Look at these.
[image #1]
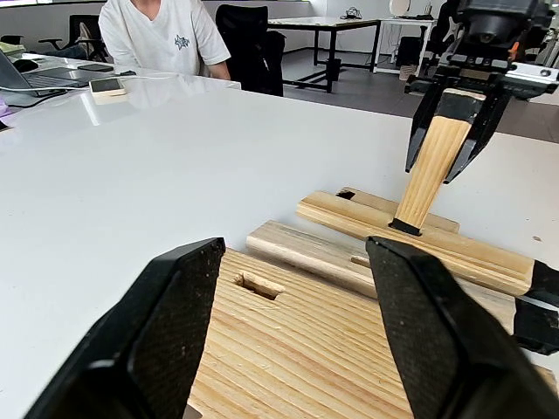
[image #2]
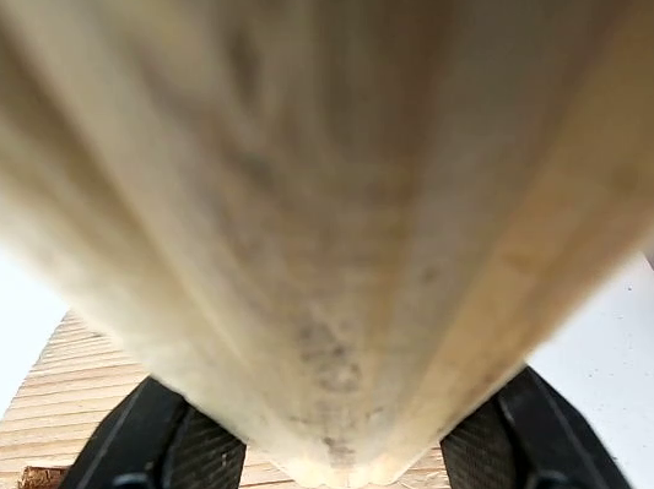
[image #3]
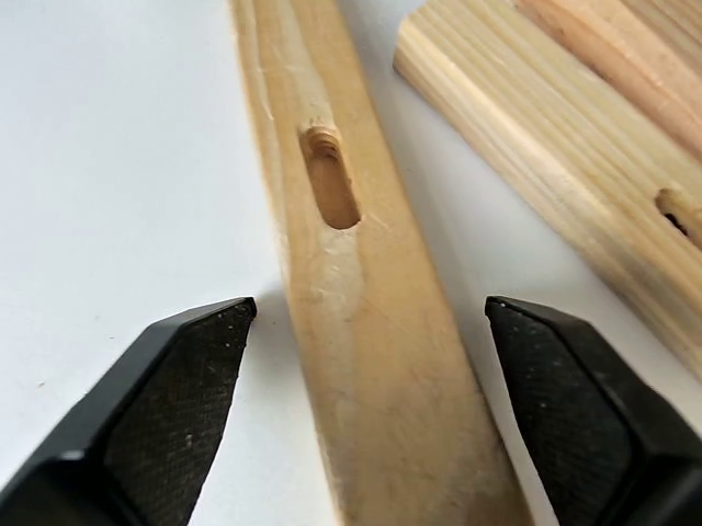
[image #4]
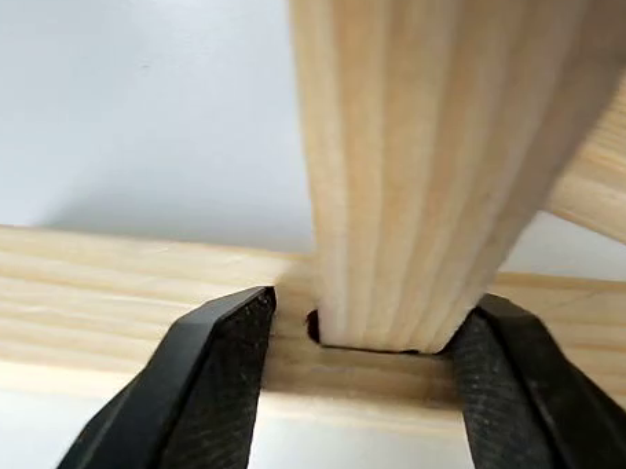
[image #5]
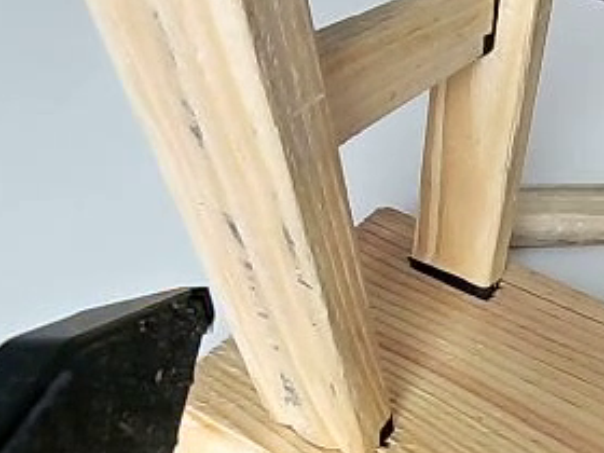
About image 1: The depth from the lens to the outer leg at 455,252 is 0.239 meters.
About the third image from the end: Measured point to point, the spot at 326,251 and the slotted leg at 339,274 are 0.007 meters apart.
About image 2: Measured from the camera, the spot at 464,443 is 0.066 meters away.
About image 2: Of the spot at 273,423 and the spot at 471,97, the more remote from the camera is the spot at 273,423.
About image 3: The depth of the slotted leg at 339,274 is 0.082 meters.
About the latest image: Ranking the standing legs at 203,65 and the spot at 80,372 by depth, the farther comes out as the standing legs at 203,65.
